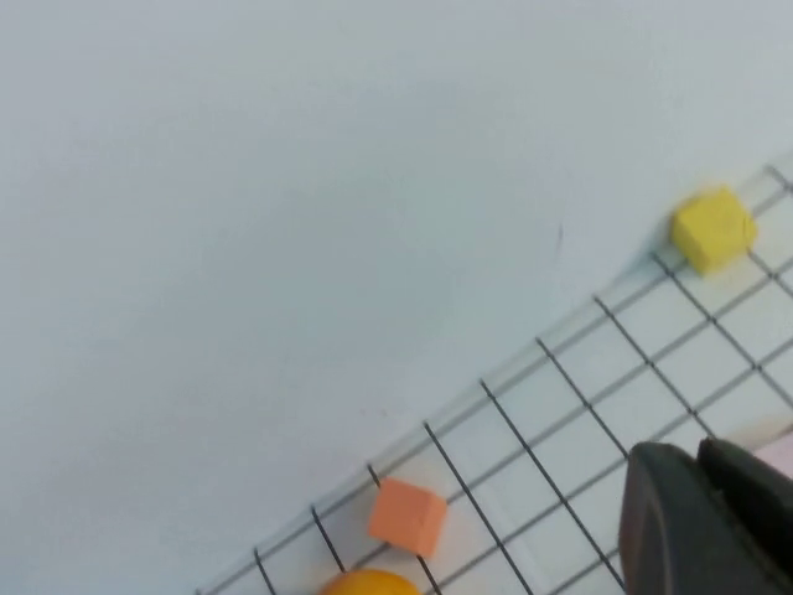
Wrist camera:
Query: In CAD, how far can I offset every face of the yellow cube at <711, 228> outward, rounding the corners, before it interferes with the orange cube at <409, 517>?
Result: approx. 0.239 meters
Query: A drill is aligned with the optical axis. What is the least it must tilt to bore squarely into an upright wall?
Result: approx. 58°
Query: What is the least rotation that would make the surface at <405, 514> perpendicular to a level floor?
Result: approx. 87°
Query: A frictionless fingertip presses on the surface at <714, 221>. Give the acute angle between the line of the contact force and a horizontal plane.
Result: approx. 86°
